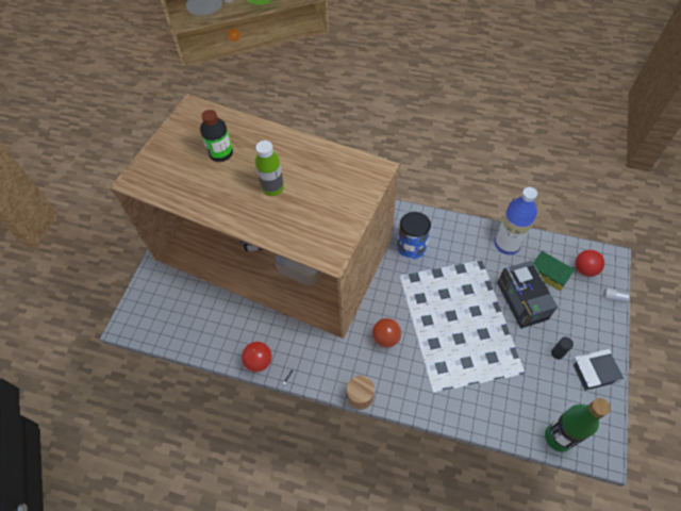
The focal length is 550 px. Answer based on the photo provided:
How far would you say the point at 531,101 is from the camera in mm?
2546

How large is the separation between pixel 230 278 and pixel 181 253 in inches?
5.91

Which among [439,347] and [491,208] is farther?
[491,208]

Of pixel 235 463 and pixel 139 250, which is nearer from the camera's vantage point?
pixel 235 463

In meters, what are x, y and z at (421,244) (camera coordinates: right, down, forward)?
(0.195, -0.027, 1.320)

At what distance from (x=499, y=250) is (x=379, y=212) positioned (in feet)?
1.335

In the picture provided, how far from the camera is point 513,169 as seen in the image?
234.5 centimetres

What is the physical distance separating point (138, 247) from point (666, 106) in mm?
2073

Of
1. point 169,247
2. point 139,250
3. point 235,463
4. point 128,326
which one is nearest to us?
point 128,326

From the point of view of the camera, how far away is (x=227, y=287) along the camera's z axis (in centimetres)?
134.4

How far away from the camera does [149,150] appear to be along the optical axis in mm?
1193

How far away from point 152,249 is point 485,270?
0.822 m

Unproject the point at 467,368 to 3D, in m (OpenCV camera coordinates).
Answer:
(0.283, 0.253, 1.231)

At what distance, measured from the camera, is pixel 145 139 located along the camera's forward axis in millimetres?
2485

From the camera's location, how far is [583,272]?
1313mm

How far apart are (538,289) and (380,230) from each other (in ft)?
1.259

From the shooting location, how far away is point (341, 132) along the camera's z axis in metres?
2.478

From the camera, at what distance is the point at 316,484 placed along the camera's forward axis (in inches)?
67.95

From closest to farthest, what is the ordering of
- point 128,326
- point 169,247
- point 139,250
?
point 128,326 < point 169,247 < point 139,250

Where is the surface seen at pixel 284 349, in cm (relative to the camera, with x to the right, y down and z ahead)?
(-12.8, 21.6, 126.6)

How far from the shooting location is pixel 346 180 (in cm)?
113.7

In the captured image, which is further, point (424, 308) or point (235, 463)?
point (235, 463)

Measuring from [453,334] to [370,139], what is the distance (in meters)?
1.373
